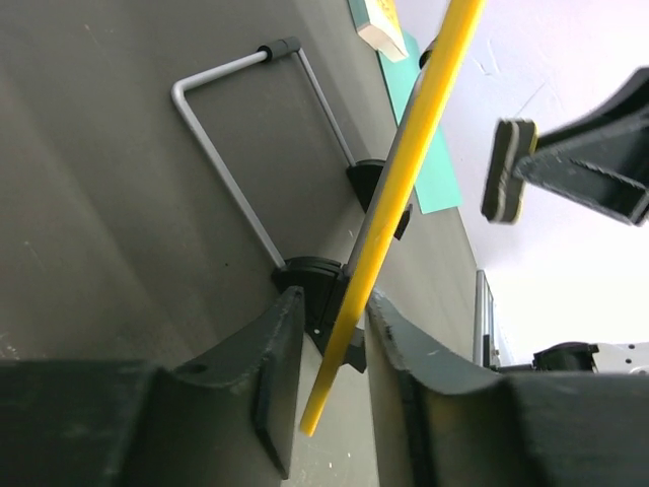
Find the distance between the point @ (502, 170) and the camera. 26.8 cm
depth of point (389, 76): 52.0 cm
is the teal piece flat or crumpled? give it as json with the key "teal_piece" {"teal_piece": "flat"}
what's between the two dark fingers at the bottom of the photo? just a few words a long yellow strip
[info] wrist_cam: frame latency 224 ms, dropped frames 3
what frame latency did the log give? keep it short 224 ms
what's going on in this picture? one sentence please a close-up from a gripper shows a long yellow strip between its two dark fingers, over a grey surface with a bent metal wire frame, a flat teal piece and another black gripper arm off to the right.
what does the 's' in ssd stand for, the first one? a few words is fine solid, as in solid-state drive
